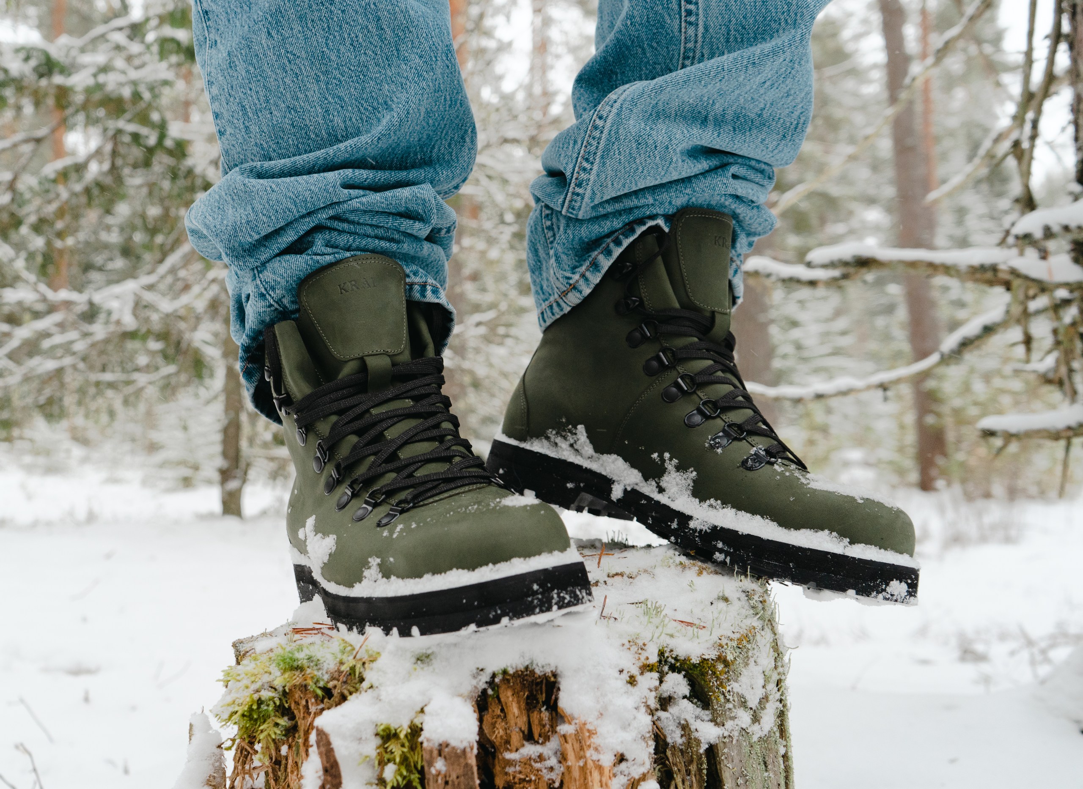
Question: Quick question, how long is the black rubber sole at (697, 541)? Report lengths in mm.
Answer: ~272 millimetres

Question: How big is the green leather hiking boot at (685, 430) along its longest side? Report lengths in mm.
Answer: ~289 millimetres

